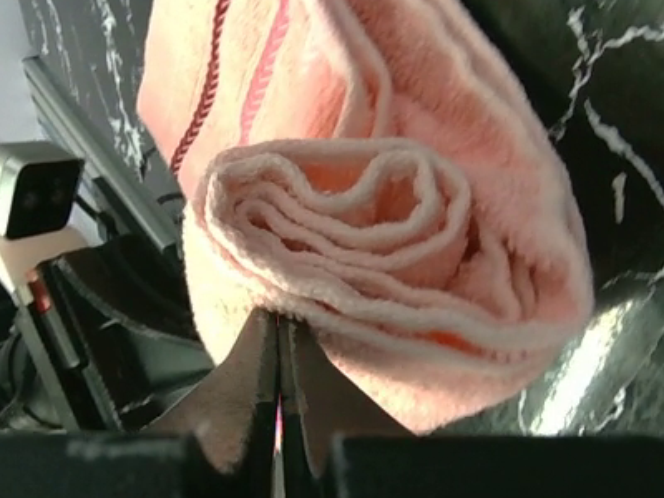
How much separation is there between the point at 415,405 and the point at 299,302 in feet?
0.119

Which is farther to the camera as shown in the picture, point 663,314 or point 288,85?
point 288,85

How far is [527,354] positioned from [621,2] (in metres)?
0.071

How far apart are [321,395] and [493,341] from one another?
5.1cm

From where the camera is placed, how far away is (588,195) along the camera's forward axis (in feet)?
0.500

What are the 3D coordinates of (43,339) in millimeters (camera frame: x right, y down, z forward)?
(-132, 42, 290)

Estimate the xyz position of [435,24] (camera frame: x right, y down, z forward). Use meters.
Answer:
(0.024, -0.053, 0.154)

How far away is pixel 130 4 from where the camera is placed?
1.128 ft

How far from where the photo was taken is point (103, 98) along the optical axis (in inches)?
17.95

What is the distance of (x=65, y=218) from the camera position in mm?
318

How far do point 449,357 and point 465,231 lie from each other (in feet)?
0.086

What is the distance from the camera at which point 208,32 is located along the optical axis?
22.3 cm

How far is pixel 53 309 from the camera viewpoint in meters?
0.285

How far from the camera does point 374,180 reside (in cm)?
13.5

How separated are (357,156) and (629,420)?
99mm

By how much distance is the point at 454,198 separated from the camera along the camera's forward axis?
0.138 meters

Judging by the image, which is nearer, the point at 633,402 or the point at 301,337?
the point at 301,337

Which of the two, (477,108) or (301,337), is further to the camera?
(477,108)

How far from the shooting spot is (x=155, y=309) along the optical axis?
0.989ft

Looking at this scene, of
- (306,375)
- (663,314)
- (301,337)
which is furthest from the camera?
(663,314)

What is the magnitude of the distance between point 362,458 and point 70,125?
0.603m

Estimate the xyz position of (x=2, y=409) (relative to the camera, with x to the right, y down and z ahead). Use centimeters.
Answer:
(-17.0, 8.3, 32.4)

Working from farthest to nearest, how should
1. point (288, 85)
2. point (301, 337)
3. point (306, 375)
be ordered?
1. point (288, 85)
2. point (301, 337)
3. point (306, 375)
